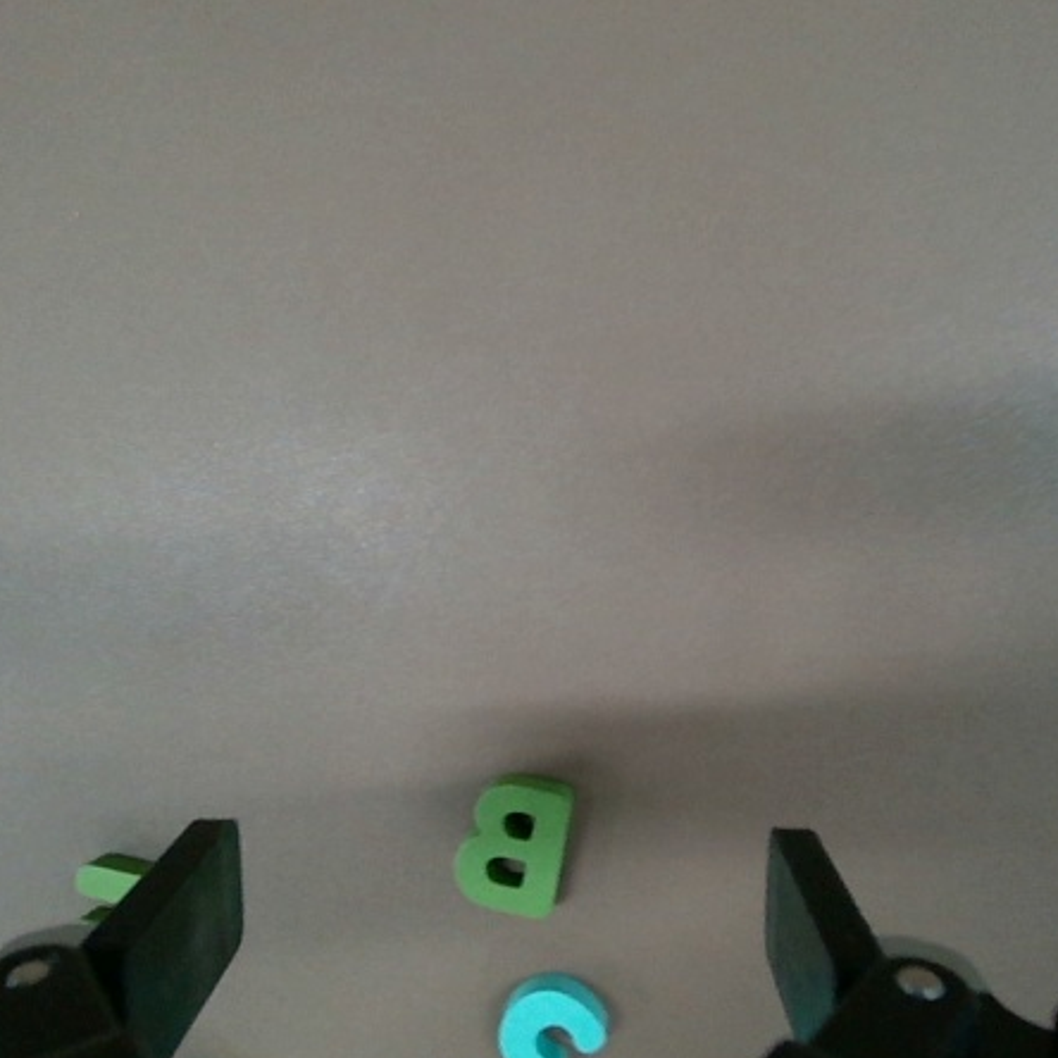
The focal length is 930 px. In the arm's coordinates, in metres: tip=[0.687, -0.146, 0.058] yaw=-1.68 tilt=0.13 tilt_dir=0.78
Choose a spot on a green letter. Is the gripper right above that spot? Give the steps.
Green letter: pixel (511, 861)
Where the gripper would land: (539, 793)
Offset right in the image ≈ -0.009 m
Offset up in the image ≈ -0.020 m
Image right, in the arm's axes = (cos(yaw), sin(yaw)) = (cos(-1.68), sin(-1.68)) = (-0.109, -0.994)
Image up, in the arm's axes = (-sin(yaw), cos(yaw)) = (0.994, -0.109)
Move = offset right × image right + offset up × image up = -0.009 × (-0.109, -0.994) + (-0.020) × (0.994, -0.109) = (-0.019, 0.011) m
New position = tip + move = (0.687, -0.146) + (-0.019, 0.011) = (0.668, -0.135) m
Length of the move = √((-0.019)² + 0.011²) = 0.022 m
Lined up (within 0.02 m)? 0.022 ≥ 0.02, so no
